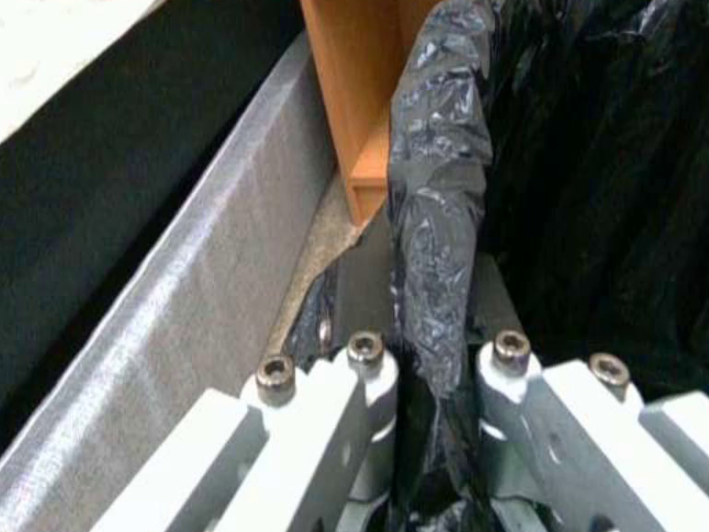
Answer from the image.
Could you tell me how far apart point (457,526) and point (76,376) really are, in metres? 0.368 metres
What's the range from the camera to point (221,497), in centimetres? 7.6 centimetres
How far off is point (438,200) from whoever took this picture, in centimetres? 10.1 centimetres
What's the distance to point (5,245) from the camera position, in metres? 0.329 metres
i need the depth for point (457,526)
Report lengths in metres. 0.089 metres
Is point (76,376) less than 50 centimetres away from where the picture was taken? yep
